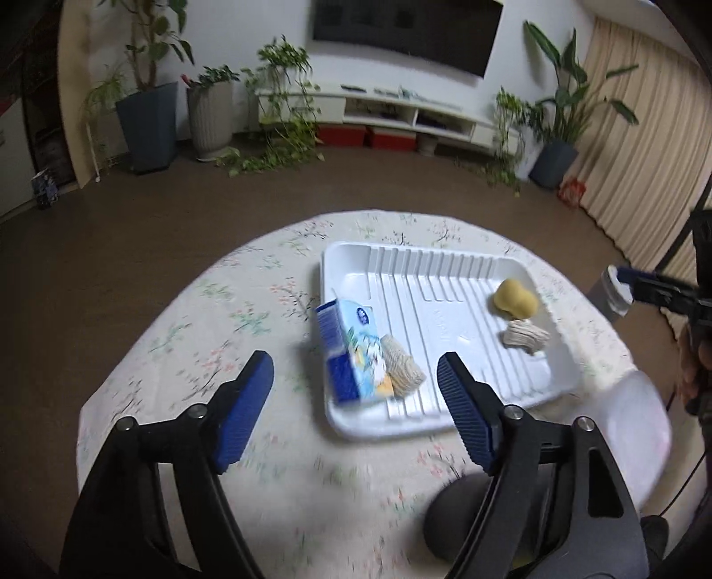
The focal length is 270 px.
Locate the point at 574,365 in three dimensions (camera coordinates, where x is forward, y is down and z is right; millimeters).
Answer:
(222, 90, 245)

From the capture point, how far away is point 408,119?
160.1 cm

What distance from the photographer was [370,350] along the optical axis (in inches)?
7.50

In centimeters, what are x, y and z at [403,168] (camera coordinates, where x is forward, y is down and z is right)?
(160.1, -72.9, 31.3)

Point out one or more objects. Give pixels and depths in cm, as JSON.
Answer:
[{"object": "cream knitted roll", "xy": [402, 367], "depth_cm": 21.2}, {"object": "white ribbed plastic tray", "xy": [450, 276], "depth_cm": 32.2}, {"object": "pale floral tablecloth", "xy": [232, 321], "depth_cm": 23.7}, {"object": "yellow peanut-shaped sponge", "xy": [515, 297], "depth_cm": 27.9}, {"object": "blue-and-white tissue pack", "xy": [351, 351], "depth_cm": 18.0}]

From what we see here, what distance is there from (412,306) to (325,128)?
1645mm

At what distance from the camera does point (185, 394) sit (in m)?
0.182

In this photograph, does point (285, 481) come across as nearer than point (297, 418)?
Yes

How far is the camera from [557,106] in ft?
5.077

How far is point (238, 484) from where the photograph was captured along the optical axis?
0.146m

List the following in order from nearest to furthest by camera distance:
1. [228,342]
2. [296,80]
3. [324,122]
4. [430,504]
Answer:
1. [430,504]
2. [228,342]
3. [296,80]
4. [324,122]

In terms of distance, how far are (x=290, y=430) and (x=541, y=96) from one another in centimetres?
294.9

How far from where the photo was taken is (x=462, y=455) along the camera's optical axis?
184 millimetres

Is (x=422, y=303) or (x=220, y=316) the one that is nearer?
(x=220, y=316)

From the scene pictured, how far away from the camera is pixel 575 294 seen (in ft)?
1.153

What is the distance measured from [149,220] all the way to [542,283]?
142.7 cm

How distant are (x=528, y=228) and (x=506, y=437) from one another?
1.772 meters

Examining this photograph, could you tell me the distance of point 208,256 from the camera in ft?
2.998
